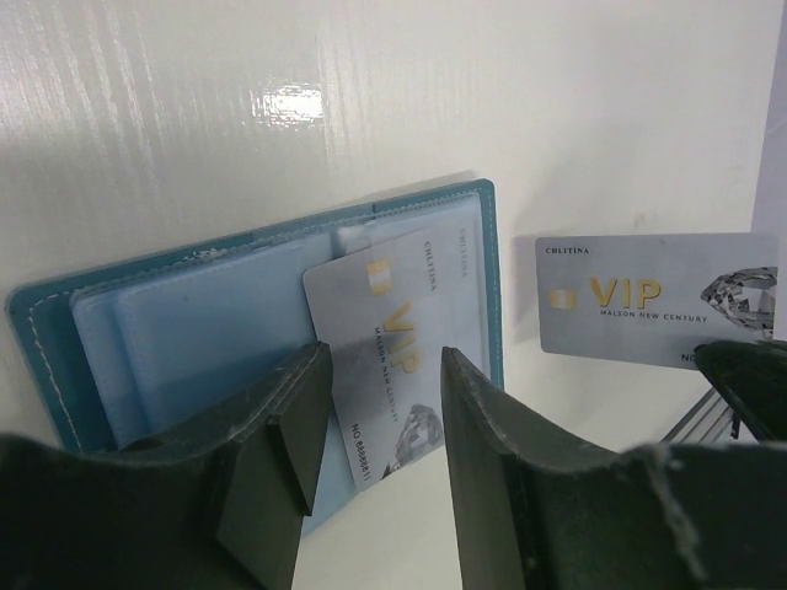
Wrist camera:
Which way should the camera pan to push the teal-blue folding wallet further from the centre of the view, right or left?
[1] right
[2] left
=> 1
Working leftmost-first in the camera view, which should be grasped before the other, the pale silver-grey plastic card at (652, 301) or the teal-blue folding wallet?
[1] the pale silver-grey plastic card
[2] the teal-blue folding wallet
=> 2
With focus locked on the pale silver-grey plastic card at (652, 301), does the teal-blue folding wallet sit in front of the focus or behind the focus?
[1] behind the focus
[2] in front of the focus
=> 2
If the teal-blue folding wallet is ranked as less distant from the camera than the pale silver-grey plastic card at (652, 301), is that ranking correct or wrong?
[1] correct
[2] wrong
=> 1
